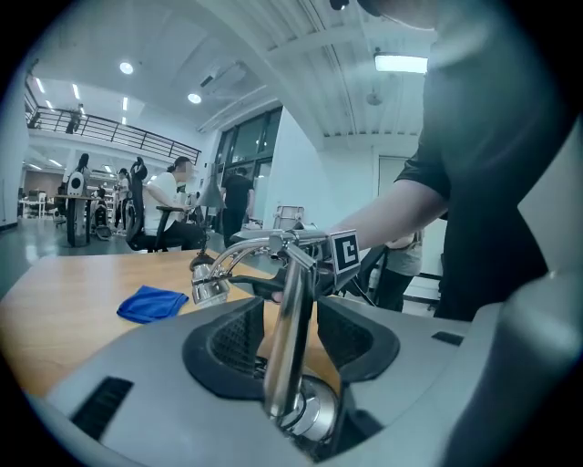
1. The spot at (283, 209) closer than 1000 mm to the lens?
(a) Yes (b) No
(b) No
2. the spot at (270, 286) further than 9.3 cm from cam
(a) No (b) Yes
(b) Yes
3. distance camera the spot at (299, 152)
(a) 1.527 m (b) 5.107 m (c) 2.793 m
(c) 2.793 m
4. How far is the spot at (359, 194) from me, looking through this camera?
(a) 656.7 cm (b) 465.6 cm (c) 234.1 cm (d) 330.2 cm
(c) 234.1 cm
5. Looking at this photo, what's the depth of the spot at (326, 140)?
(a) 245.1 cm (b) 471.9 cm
(a) 245.1 cm
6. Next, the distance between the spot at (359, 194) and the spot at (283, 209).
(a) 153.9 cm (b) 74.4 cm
(a) 153.9 cm
